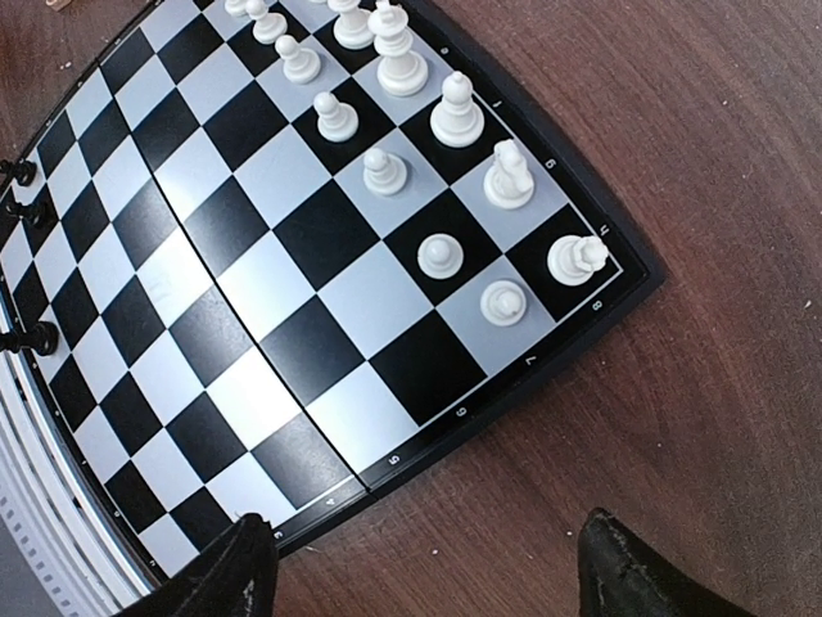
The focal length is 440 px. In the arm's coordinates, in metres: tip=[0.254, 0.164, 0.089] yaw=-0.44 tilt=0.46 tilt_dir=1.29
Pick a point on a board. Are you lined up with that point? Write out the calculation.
Board: pixel (261, 356)
Going straight down, the gripper lands at: (438, 458)
Gap right in the image ~ -0.068 m
Gap up in the image ~ 0.039 m
Image right, in the arm's axes = (cos(yaw), sin(yaw)) = (cos(-0.44), sin(-0.44)) = (0.905, -0.426)
Image up, in the arm's axes = (-sin(yaw), cos(yaw)) = (0.426, 0.905)
Move = gap right * image right + gap up * image up = -0.068 * (0.905, -0.426) + 0.039 * (0.426, 0.905) = (-0.045, 0.064) m
Target = tip + move = (0.254, 0.164) + (-0.045, 0.064) = (0.209, 0.228) m
Length of the move = sqrt((-0.045)**2 + 0.064**2) = 0.078 m
Lined up (within 0.02 m)? 0.078 >= 0.02, so no
